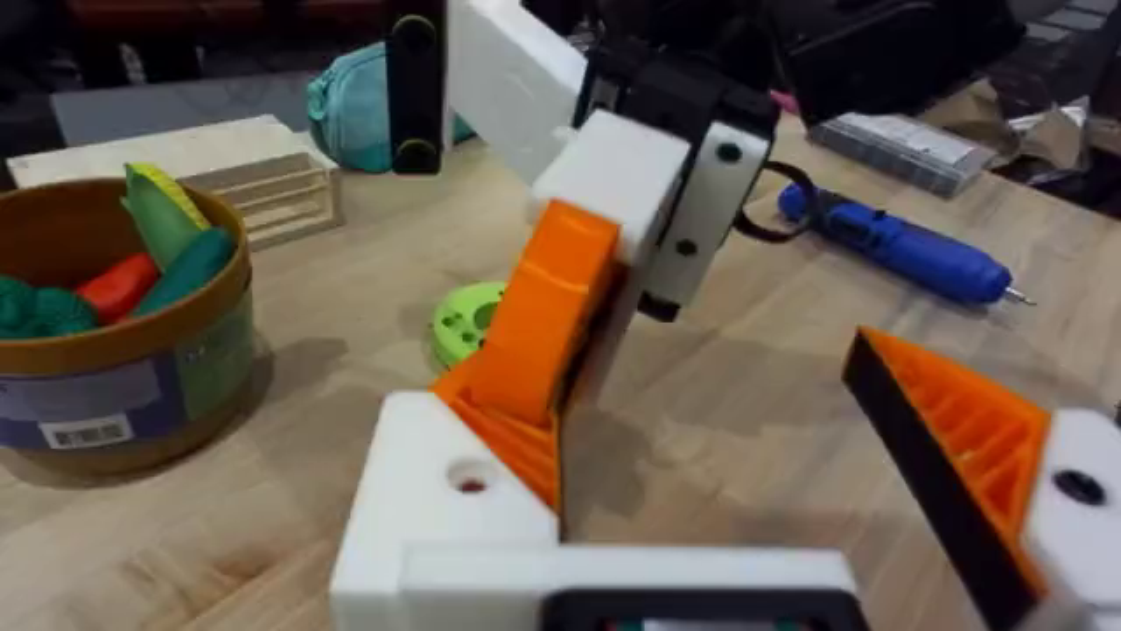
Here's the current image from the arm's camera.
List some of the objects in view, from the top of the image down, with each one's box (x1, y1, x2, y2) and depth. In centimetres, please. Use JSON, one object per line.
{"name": "teal zipper pouch", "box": [307, 42, 473, 174], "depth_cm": 55.7}
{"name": "wooden crate", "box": [7, 116, 343, 249], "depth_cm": 48.7}
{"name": "brown round bucket", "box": [0, 179, 252, 475], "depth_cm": 28.0}
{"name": "blue electric screwdriver", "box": [779, 184, 1035, 305], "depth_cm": 53.2}
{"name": "dark green toy vegetable", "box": [130, 228, 235, 317], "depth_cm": 30.6}
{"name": "red toy pepper", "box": [77, 254, 159, 326], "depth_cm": 32.8}
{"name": "green toy broccoli", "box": [0, 275, 96, 340], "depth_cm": 28.3}
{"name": "green toy disc", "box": [431, 282, 506, 370], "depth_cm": 41.2}

